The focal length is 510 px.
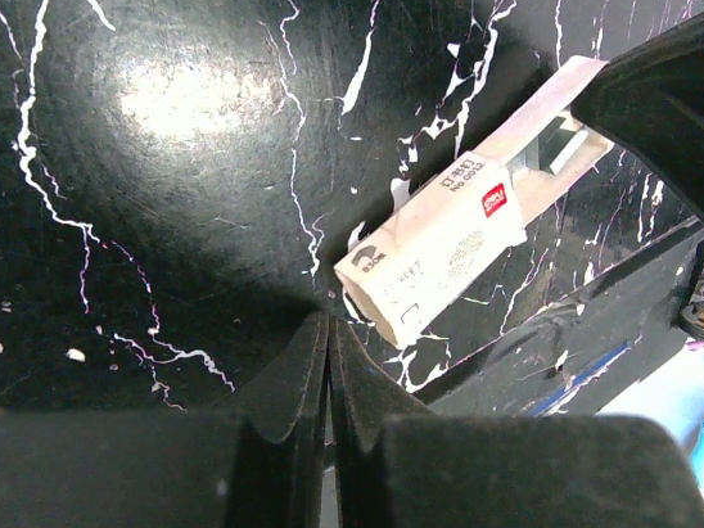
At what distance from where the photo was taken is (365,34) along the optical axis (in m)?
0.12

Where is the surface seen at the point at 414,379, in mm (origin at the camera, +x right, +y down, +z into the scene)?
(24, 45, 197)

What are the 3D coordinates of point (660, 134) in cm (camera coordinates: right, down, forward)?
(8.3, -3.5, 13.7)

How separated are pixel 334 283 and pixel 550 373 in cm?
18.6

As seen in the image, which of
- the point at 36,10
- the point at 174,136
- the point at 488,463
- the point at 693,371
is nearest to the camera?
the point at 488,463

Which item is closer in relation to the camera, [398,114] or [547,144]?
[398,114]

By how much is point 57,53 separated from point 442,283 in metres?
0.11

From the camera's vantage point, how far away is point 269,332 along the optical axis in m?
0.14

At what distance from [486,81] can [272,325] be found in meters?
0.09

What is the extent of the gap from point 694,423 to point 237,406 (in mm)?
698

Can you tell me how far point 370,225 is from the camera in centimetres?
14.6

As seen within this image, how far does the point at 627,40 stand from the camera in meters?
0.18

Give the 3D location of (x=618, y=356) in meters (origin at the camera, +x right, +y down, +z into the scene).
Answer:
(0.173, 0.060, 0.331)

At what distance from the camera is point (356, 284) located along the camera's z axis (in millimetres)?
136

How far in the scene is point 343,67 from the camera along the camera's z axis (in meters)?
0.12

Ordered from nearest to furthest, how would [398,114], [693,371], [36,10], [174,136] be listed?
[36,10], [174,136], [398,114], [693,371]

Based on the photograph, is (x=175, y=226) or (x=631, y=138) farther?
(x=631, y=138)

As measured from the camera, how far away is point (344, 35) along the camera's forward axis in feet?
0.38

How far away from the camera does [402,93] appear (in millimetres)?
132

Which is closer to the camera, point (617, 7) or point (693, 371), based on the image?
point (617, 7)

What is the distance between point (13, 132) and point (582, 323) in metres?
0.27

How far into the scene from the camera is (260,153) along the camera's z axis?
0.12 metres

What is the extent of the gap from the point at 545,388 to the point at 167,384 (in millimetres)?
228
